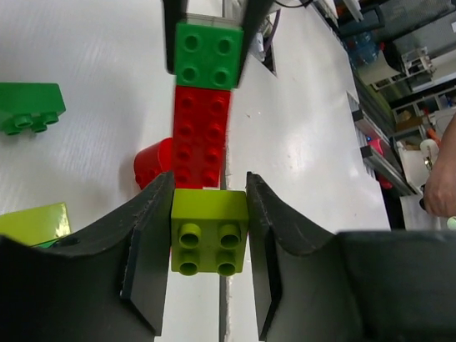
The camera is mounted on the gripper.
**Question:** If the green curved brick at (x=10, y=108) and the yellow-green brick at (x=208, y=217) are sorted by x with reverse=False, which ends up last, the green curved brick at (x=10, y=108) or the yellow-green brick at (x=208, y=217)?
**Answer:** The yellow-green brick

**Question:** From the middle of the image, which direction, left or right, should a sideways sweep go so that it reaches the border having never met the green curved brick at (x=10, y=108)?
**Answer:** Right

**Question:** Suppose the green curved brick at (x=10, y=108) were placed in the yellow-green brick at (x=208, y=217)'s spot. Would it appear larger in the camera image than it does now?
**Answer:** Yes

